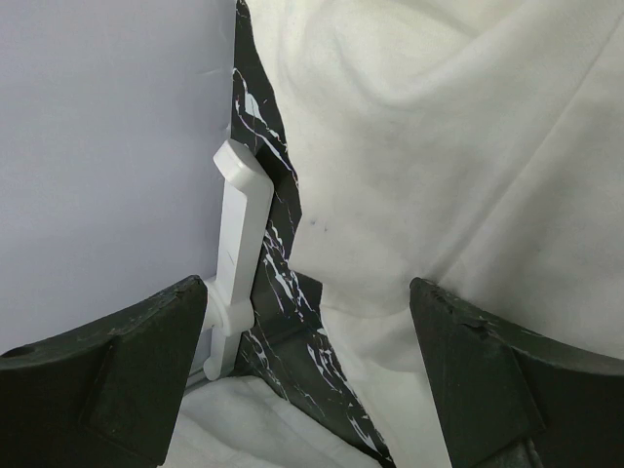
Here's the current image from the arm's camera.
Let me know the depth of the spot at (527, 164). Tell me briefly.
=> The camera is 10.1 cm from the spot at (527, 164).
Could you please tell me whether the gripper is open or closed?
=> The gripper is open.
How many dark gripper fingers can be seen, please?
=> There are two dark gripper fingers in view.
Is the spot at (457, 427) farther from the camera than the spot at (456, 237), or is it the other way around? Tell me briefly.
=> The spot at (456, 237) is further.
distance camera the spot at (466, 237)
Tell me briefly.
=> 12.3 cm, roughly.
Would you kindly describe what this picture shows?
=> A gripper's two dark fingers are above a black surface with white marbling, with cream-coloured fabric on the right, a white plastic piece near a pale grey surface on the left, and more white fabric at the bottom.
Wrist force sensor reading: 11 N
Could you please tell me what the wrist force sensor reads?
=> 11 N
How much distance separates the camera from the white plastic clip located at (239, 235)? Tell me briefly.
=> 25.5 cm or so.
